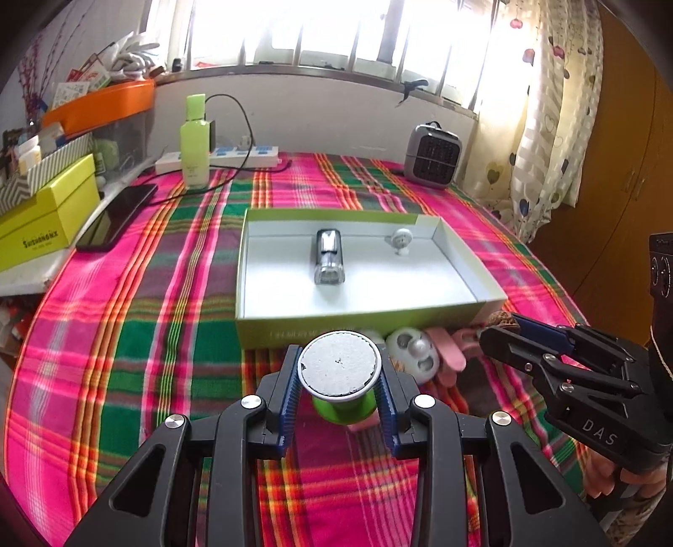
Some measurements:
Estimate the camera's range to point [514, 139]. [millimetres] 555 millimetres
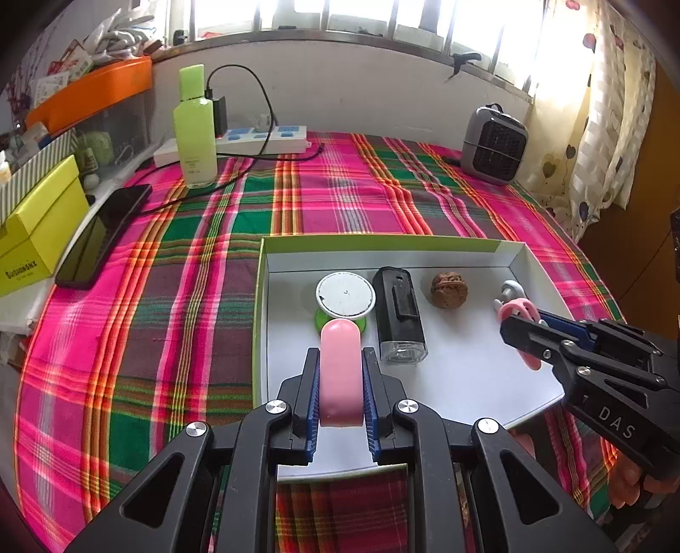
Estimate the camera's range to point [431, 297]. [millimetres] 197 millimetres
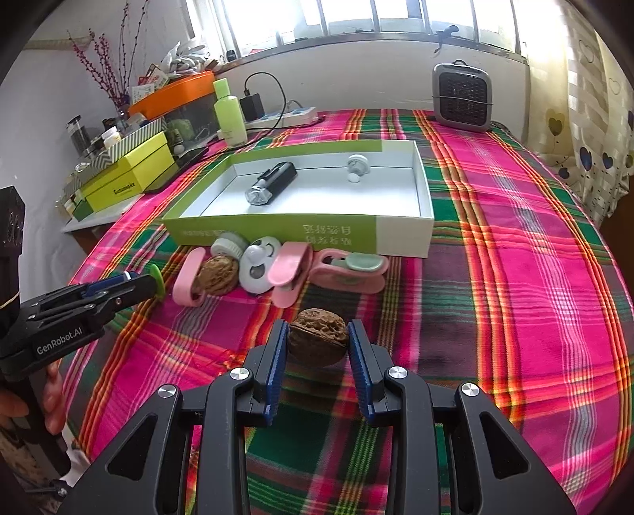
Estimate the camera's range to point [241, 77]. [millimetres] 565 millimetres
